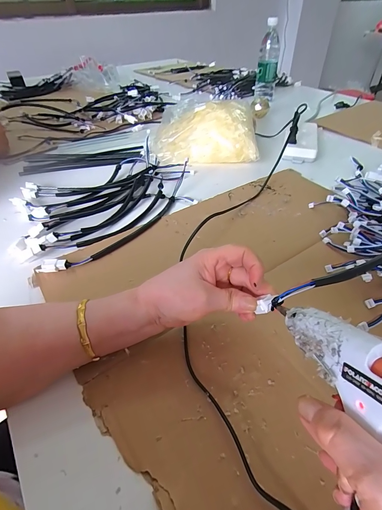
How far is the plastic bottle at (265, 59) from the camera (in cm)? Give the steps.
Opposite edges: (274, 16), (263, 97)
Actual size ≈ 26.6 cm
Size in the image = √((274 - 263)² + (97 - 16)²) = 82 px
Focal length ≈ 280 px
Depth = focal length × actual size / size in the image = 280 × 26.6 / 82 = 90.8 cm
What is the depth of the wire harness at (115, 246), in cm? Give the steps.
Opposite edges: (35, 272), (179, 198)
Actual size ≈ 25.5 cm
Size in the image = √((179 - 35)² + (272 - 198)²) = 162 px
Depth = focal length × actual size / size in the image = 280 × 25.5 / 162 = 44.1 cm
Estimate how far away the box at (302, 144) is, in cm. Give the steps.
Opposite edges: (305, 122), (305, 162)
Actual size ≈ 9.7 cm
Size in the image = 162 - 122 = 40 px
Depth = focal length × actual size / size in the image = 280 × 9.7 / 40 = 67.9 cm
